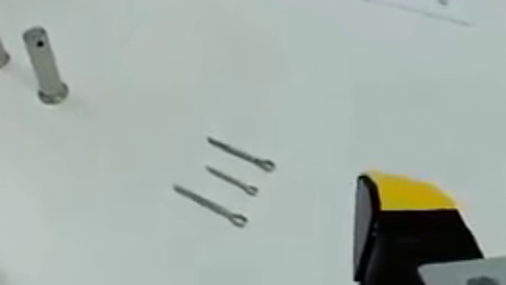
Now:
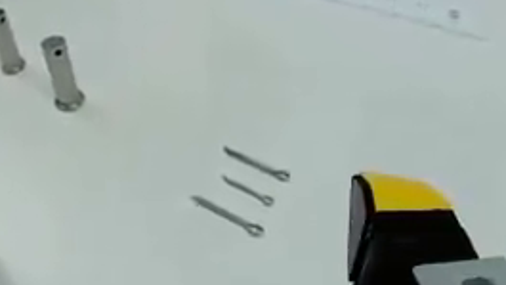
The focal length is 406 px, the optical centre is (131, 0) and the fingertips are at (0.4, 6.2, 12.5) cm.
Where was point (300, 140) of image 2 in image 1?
[286, 129]
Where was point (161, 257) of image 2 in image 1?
[145, 249]
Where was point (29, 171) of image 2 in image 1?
[14, 164]
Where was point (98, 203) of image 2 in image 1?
[82, 195]
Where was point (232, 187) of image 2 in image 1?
[216, 177]
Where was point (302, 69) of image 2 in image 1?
[288, 59]
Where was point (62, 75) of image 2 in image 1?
[44, 67]
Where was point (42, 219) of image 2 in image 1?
[27, 211]
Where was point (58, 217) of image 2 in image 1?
[42, 209]
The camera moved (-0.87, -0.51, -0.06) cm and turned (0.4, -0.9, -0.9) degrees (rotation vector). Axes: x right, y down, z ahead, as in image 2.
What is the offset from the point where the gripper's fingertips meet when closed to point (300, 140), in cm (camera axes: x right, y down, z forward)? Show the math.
Match in image 1: (286, 129)
Lens distortion: too large to triangulate
Estimated depth ≈ 27.1 cm
Right of the camera ≈ 12.6 cm
Down from the camera ≈ 10.4 cm
Offset = (right, down, depth) - fingertips = (12.6, 10.4, 27.1) - (0.4, 6.2, 12.5) = (12.2, 4.2, 14.6) cm
Between the fingers? no
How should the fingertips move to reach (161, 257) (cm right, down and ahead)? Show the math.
Match in image 1: (145, 249)
Lens distortion: too large to triangulate
Estimated depth ≈ 21.0 cm
Right of the camera ≈ 1.8 cm
Down from the camera ≈ 15.6 cm
Offset = (right, down, depth) - fingertips = (1.8, 15.6, 21.0) - (0.4, 6.2, 12.5) = (1.4, 9.4, 8.5) cm
Between the fingers? no
